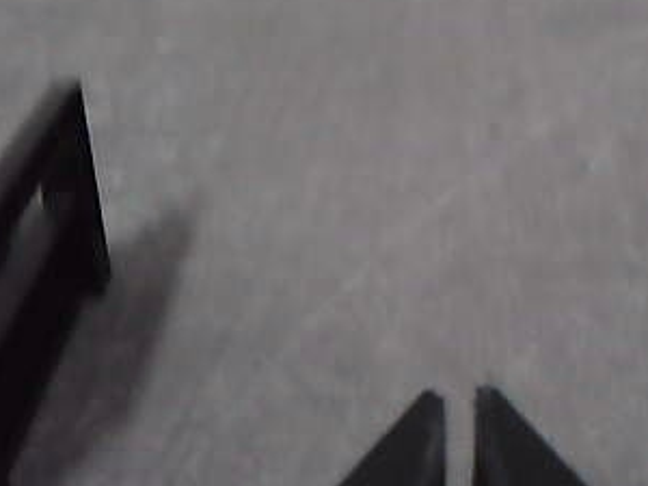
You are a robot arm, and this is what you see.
[INFO] depth diff the spot at (48, 24) - the spot at (433, 450): 0.460 meters.
[INFO] distance camera to the spot at (39, 150): 0.295 meters.
[INFO] farther from camera (the spot at (387, 29) vs the spot at (299, 461)): The spot at (387, 29).
[INFO] distance camera to the spot at (197, 264): 0.371 meters.
[INFO] the spot at (44, 230) range from camera: 0.312 meters.
[INFO] point-to-point distance the spot at (39, 150)–the spot at (299, 461): 0.117 meters.
[INFO] est. distance the spot at (387, 29) to the spot at (48, 24): 0.189 meters.
